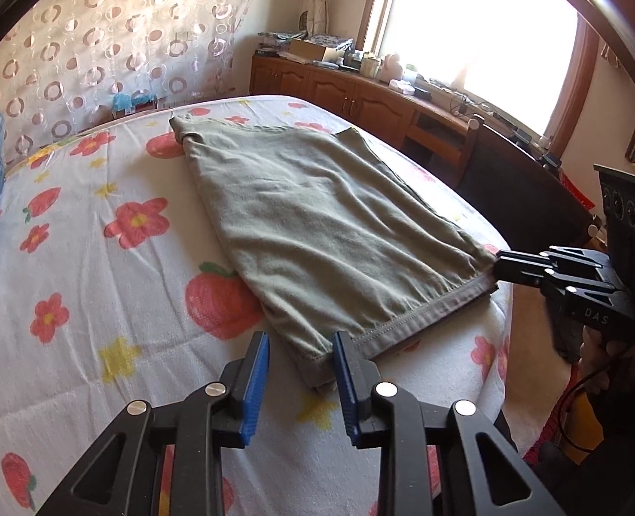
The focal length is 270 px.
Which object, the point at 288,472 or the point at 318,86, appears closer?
the point at 288,472

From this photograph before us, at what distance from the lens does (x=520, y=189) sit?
1.731 feet

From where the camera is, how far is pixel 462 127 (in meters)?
0.939

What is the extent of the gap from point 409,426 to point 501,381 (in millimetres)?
130

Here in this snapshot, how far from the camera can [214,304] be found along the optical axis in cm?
13.2

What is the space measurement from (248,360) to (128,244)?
0.123m

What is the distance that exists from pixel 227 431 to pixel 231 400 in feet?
0.036

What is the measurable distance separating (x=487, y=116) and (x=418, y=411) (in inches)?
60.75

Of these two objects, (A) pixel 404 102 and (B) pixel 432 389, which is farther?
(A) pixel 404 102

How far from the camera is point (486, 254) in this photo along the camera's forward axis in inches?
7.48

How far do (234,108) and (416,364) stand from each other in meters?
0.392

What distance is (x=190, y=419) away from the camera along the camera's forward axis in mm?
56

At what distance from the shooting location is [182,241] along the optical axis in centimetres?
15.6

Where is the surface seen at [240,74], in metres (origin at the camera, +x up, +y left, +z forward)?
(1.443, 0.561, 1.643)

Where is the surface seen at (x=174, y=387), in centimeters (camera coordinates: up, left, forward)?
(-5.8, 6.4, 9.7)

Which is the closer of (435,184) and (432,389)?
(432,389)

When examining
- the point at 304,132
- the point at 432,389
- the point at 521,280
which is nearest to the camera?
the point at 432,389

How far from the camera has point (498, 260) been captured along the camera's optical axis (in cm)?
18.1

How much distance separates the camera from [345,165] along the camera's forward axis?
0.249 meters

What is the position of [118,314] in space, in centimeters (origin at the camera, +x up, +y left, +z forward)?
(-2.9, 10.6, 11.1)

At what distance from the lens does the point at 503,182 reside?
55.9 cm

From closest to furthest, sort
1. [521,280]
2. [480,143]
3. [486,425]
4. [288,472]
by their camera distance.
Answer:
[486,425] → [288,472] → [521,280] → [480,143]

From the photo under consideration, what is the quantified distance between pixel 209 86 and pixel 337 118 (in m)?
1.771
